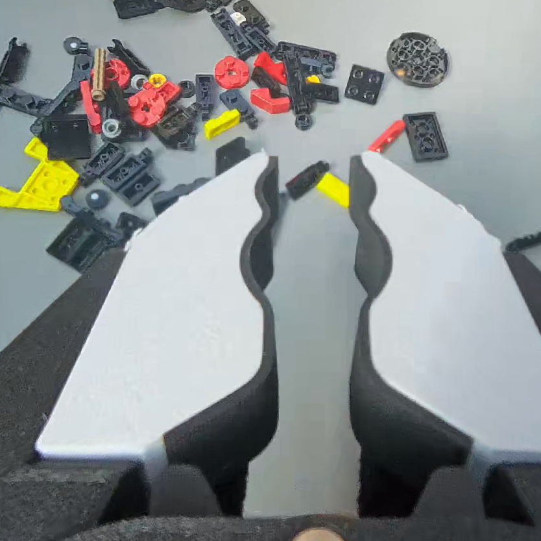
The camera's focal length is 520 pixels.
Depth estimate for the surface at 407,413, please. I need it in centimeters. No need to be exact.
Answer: 7 cm.
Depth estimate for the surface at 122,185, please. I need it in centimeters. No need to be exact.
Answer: 21 cm.
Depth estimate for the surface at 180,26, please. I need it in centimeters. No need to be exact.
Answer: 24 cm.
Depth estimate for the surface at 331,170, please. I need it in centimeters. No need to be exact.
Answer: 23 cm.
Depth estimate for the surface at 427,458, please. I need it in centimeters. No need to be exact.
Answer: 7 cm.
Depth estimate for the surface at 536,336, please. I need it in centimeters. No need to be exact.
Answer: 8 cm.
